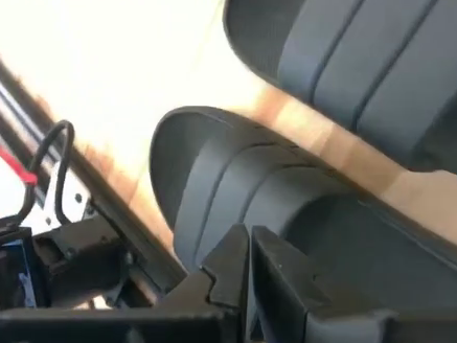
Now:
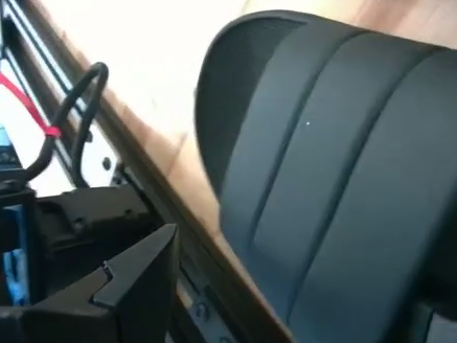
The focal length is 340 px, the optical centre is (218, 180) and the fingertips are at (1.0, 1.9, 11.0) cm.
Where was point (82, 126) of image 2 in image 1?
[58, 174]
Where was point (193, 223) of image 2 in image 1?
[153, 240]
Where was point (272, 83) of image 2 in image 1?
[201, 169]
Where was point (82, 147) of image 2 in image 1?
[61, 193]
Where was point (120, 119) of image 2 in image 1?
[84, 158]
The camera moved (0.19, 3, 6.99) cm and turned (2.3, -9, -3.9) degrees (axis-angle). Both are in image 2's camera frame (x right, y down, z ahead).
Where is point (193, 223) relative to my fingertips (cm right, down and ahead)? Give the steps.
Match in image 1: (153, 240)
Lens distortion: small
With the camera's turn undone = (153, 240) rotated by (-2.3, 9, 3.9) degrees = (203, 250)
Disparity in y = 250 - 223 = 27 px
Pixels from centre = 250 - 180 = 70 px
Depth = (focal length * move down - pixels from centre * move ahead) / disparity = (340 * 3 - 70 * 6.99) / 27 = (1020 - 489.3) / 27 = 530.7 / 27 = 19.7 cm
Right of the camera = (x - centre x) * depth / focal length = (193 - 218) * 19.7 / 340 = -1.4 cm
Down from the camera = (y - centre y) * depth / focal length = (223 - 180) * 19.7 / 340 = 2.5 cm
Offset = (right, down, depth) - fingertips = (-1.4, 2.5, 19.7) - (1.0, 1.9, 11.0) = (-2.4, 0.6, 8.7) cm
Between the fingers? no
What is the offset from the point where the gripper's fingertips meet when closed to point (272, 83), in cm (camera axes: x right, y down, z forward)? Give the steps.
Match in image 1: (201, 169)
Lens distortion: small
With the camera's turn undone = (201, 169) rotated by (-2.3, 9, 3.9) degrees = (255, 183)
Disparity in y = 183 - 83 = 100 px
Pixels from centre = 183 - 180 = 3 px
Depth = (focal length * move down - pixels from centre * move ahead) / disparity = (340 * 3 - 3 * 6.99) / 100 = (1020 - 20.97) / 100 = 999.03 / 100 = 10.0 cm
Right of the camera = (x - centre x) * depth / focal length = (272 - 218) * 10.0 / 340 = 1.6 cm
Down from the camera = (y - centre y) * depth / focal length = (83 - 180) * 10.0 / 340 = -2.9 cm
Offset = (right, down, depth) - fingertips = (1.6, -2.9, 10.0) - (1.0, 1.9, 11.0) = (0.6, -4.8, -1.0) cm
Between the fingers? no
